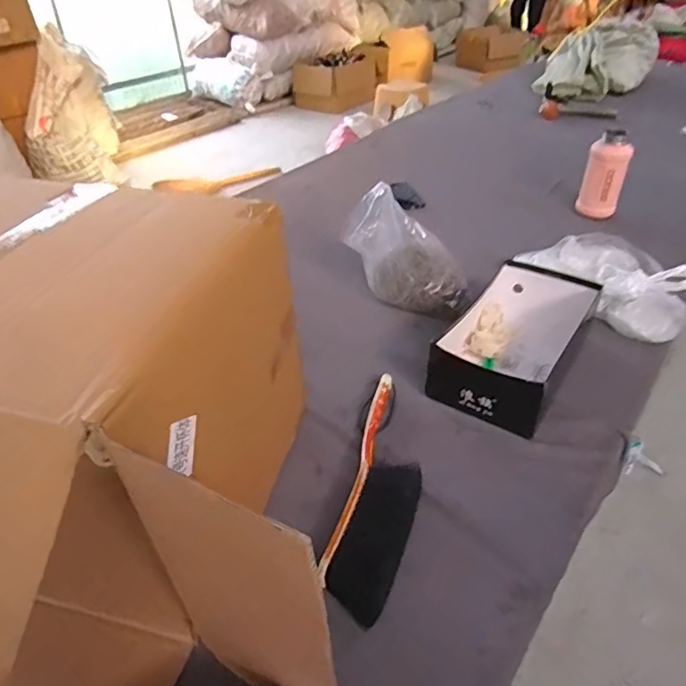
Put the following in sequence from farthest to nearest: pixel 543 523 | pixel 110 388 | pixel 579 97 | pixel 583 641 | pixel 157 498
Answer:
pixel 579 97 > pixel 583 641 > pixel 543 523 > pixel 110 388 > pixel 157 498

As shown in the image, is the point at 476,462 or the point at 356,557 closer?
the point at 356,557

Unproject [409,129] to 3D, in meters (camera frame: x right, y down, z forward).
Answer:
(0.209, -0.673, 1.673)

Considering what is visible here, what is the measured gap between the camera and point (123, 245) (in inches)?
21.40

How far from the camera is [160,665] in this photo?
0.53m

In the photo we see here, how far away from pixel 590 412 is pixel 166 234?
24.89 inches

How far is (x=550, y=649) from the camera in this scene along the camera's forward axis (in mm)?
1132

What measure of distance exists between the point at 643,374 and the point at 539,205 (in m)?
0.67

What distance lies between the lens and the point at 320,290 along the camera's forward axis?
100.8cm

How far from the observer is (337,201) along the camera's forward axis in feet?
4.82

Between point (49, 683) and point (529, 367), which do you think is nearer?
point (49, 683)

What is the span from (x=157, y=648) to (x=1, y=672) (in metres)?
0.23

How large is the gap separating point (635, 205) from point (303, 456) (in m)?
1.09

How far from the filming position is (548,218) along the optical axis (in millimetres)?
1328

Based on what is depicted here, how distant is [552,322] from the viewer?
2.890 ft

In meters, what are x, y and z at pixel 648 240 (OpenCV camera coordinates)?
(0.688, -0.230, 1.196)

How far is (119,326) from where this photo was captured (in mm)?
494

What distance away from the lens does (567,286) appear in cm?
90.6

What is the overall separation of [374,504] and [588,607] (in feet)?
2.65

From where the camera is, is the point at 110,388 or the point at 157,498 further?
the point at 110,388

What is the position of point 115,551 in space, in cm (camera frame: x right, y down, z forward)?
(-23.7, 21.8, 55.3)

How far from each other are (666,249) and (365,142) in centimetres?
88.5

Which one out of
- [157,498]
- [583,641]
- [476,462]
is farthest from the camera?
[583,641]
